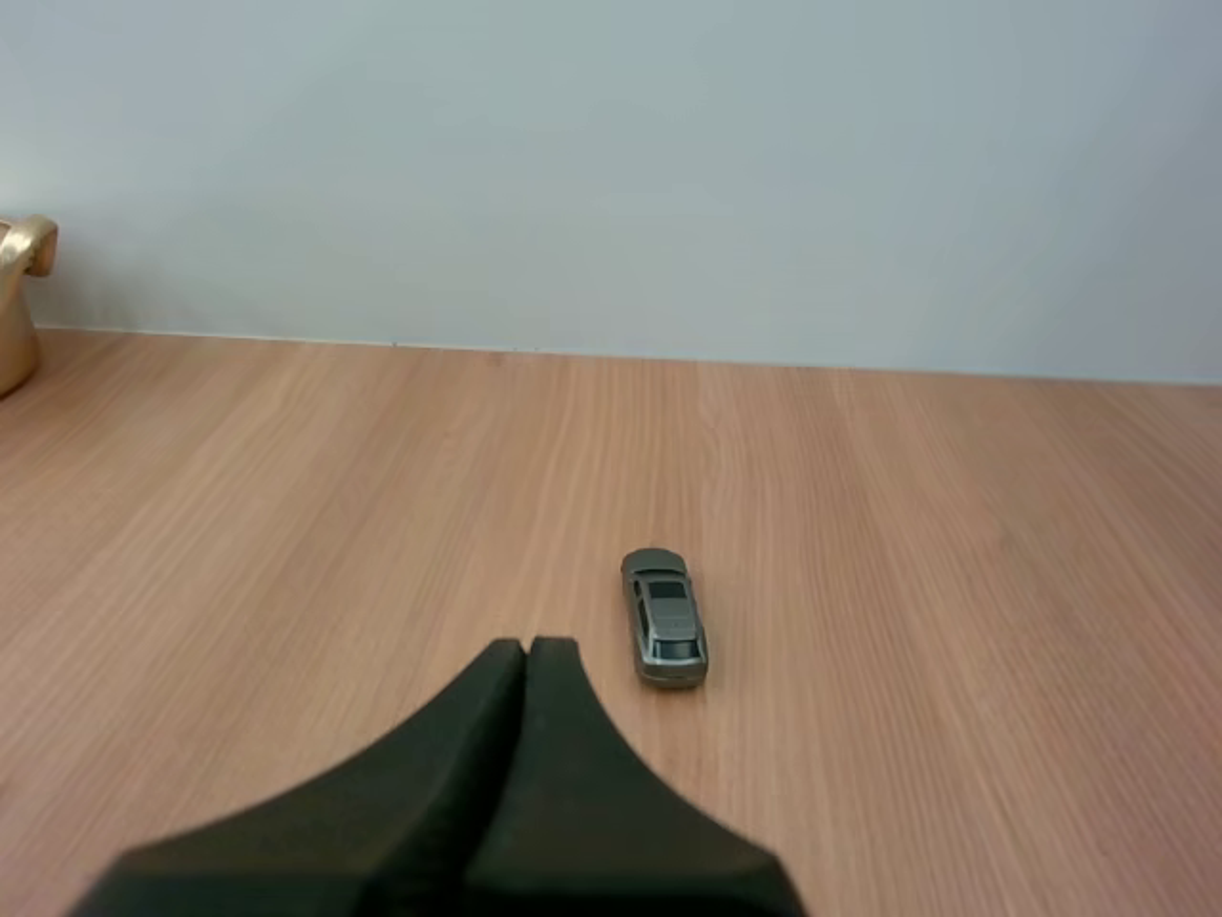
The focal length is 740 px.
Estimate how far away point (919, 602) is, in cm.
31.0
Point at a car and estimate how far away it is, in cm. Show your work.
Pixel: (663, 616)
Edges: (630, 623), (698, 613)
Apparent size = √((698 − 630)² + (623 − 613)²) = 69 px
True size ≈ 2.5 cm
Distance = focal length × true size / apparent size = 740 × 2.5 / 69 = 26.8 cm
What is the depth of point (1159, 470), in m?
0.393
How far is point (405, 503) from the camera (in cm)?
35.7
